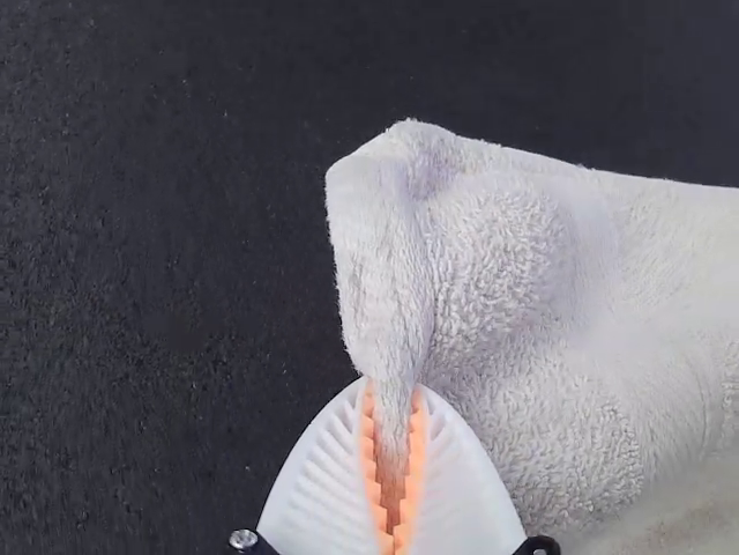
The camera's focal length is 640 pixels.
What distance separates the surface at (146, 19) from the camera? 20.2 centimeters
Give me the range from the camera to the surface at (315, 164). 19.7 centimeters
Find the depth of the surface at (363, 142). 20.2 centimeters
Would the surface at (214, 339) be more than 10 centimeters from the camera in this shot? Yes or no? Yes
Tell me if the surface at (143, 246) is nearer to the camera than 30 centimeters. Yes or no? Yes
